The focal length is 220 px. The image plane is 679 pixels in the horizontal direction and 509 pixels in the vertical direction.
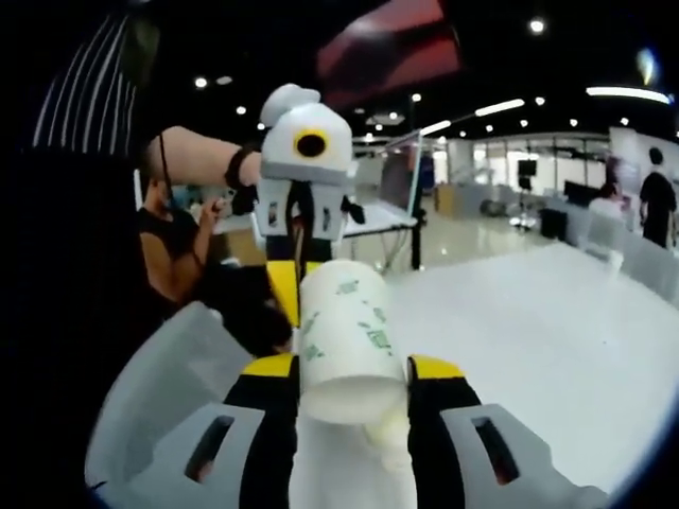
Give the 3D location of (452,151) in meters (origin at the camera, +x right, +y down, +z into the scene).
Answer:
(2.538, -2.689, 4.791)

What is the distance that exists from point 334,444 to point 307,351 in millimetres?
200

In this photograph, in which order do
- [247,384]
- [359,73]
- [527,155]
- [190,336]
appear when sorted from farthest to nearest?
[527,155] → [359,73] → [190,336] → [247,384]

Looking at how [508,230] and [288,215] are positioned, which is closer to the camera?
[288,215]

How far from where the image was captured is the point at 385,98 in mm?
545

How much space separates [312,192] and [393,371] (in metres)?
0.164

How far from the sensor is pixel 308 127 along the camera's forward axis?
0.150 metres

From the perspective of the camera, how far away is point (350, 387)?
8.6 centimetres

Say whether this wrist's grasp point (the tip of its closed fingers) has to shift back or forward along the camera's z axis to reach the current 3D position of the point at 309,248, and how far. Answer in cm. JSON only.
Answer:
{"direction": "forward", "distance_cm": 4.6}

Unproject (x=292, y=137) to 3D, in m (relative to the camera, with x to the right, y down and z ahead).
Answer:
(-0.046, -0.094, 0.154)

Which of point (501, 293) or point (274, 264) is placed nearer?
point (274, 264)

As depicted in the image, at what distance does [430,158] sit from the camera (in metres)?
5.067

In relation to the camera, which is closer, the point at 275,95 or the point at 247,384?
the point at 247,384

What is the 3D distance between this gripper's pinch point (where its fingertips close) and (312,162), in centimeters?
15.3

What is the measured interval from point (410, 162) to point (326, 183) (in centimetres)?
43.2

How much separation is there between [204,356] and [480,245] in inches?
144.29

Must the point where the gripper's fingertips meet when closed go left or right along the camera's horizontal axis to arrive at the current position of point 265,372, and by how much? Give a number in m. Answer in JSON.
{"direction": "left", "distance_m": 0.048}

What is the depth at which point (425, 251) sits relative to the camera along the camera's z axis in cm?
313.7

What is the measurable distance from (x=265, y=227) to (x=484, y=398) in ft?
1.105

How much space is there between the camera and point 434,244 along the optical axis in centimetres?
340.6

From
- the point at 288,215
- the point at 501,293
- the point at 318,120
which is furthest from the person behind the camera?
the point at 501,293

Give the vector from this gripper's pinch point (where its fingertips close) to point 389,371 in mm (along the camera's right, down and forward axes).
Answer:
(5, -7, -40)

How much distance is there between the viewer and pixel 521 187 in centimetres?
338.6

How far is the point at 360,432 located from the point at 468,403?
226 mm

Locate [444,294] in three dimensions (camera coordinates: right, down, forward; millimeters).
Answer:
(222, 87, 505)

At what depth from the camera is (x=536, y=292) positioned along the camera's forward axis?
0.439 m

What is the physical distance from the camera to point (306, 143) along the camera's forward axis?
0.160 m
